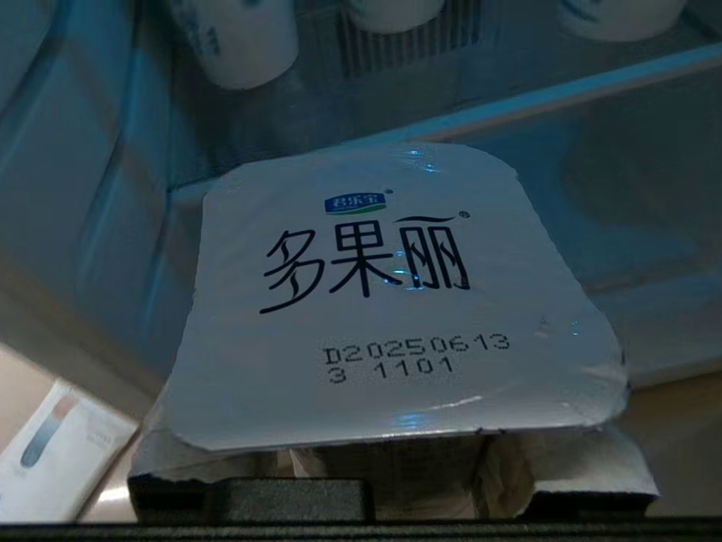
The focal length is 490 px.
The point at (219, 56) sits 24.1 cm from the camera.
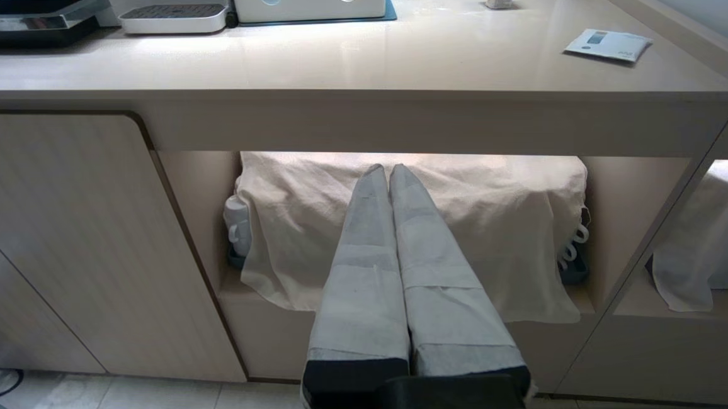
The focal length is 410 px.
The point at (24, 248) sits 80.8 cm from the camera.
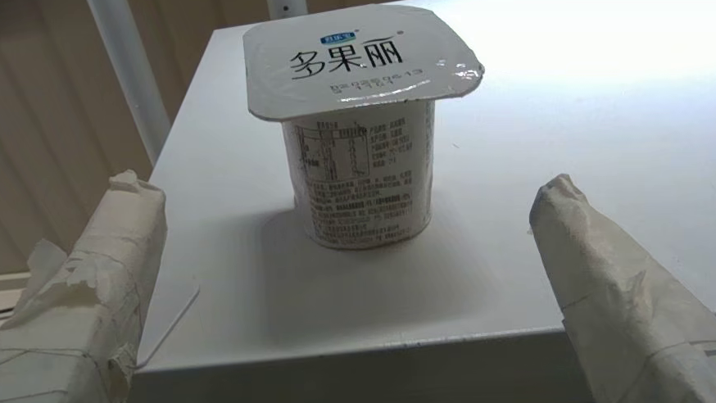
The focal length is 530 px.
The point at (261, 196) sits 20.5 cm from the camera.
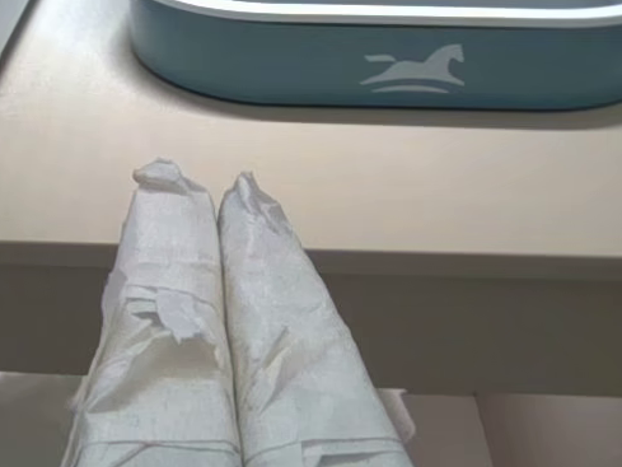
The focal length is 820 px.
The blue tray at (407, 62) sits 48.5 cm from the camera.
